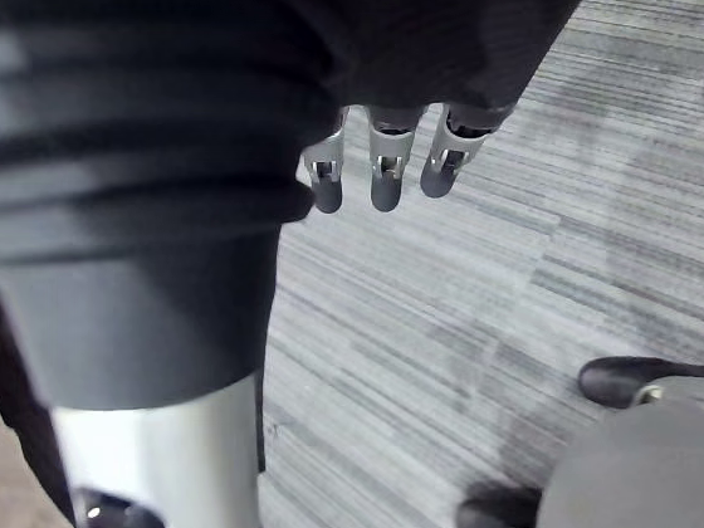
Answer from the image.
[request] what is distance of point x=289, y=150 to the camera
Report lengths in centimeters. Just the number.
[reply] 5.8
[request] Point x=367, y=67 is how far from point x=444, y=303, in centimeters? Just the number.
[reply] 52.3
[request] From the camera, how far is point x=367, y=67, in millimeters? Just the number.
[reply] 78
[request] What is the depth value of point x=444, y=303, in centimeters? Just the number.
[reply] 57.2
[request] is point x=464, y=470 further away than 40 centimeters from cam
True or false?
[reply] true
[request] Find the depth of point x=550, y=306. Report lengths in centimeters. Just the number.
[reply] 50.5
